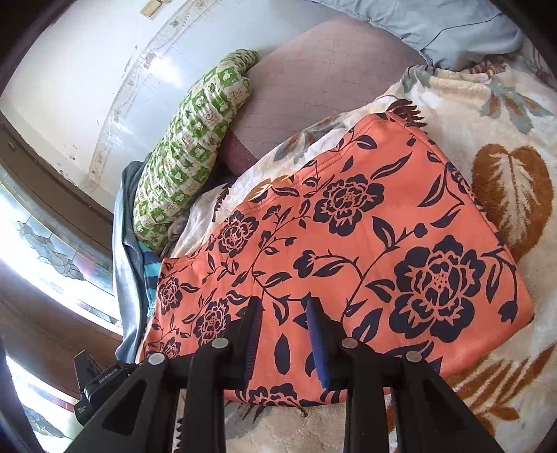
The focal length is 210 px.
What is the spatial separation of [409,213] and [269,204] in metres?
0.191

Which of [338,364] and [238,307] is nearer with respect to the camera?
[338,364]

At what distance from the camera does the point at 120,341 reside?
746mm

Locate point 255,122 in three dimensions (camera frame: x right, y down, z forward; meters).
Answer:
(-0.060, -0.269, 0.412)

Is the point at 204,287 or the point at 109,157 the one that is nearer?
the point at 204,287

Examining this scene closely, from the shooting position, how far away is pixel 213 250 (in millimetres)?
318

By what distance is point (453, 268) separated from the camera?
0.106 metres

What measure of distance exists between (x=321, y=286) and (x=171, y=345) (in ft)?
0.814

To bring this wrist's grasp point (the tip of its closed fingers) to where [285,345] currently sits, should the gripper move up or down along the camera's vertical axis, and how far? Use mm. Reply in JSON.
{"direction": "down", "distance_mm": 49}

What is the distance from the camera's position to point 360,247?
171 mm

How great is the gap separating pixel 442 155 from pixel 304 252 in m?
0.161

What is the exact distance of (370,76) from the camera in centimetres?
30.2

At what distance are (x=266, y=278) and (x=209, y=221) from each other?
11.87 inches

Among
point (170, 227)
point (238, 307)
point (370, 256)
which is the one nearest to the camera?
point (370, 256)

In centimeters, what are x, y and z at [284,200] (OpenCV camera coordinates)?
(0.3, -5.9, 28.1)

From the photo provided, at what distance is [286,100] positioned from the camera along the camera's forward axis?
0.371m

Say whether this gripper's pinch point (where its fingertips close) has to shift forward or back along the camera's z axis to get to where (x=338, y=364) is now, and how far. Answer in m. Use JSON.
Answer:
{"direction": "back", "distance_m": 0.061}

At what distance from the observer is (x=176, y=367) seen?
2.58 inches

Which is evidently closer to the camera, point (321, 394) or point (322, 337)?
point (322, 337)

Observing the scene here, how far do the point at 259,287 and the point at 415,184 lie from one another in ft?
0.593

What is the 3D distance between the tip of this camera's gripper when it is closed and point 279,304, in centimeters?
6.8

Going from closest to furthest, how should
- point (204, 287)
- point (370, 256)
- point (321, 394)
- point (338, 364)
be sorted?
point (338, 364), point (321, 394), point (370, 256), point (204, 287)

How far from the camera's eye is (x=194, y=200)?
19.92 inches

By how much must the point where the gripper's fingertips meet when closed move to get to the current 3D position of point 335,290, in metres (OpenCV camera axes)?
(0.042, 0.000, 0.039)

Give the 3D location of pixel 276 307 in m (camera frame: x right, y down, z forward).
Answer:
(-0.005, 0.059, 0.195)

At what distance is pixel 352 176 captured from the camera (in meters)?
0.215

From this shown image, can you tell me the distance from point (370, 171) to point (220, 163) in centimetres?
43.5
